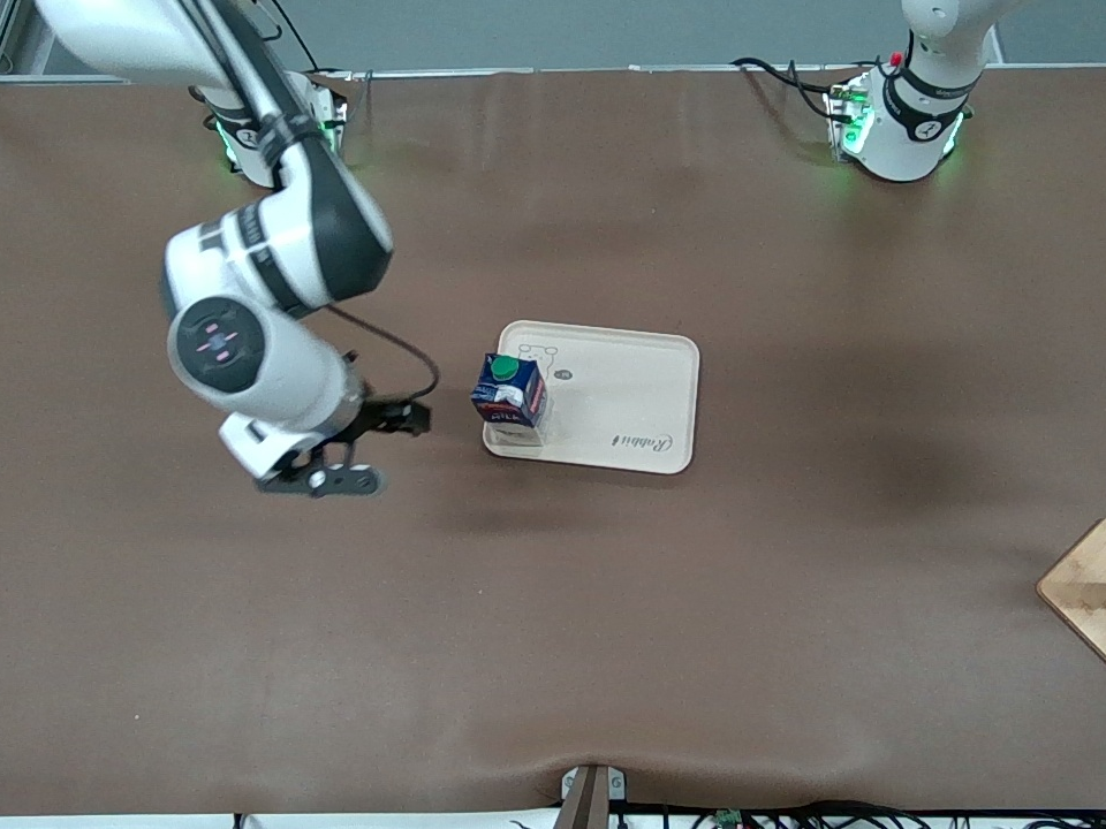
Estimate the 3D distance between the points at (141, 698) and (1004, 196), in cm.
149.5
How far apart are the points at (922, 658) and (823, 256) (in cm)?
62.0
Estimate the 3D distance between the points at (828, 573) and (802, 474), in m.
0.142
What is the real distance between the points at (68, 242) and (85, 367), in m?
0.241
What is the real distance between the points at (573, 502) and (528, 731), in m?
0.311
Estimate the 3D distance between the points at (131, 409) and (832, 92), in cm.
123.9
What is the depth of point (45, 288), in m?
1.221
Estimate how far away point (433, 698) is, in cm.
99.8
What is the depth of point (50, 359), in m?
1.175
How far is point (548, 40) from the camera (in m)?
2.431
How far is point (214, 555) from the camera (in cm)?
107.1
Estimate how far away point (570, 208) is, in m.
1.242
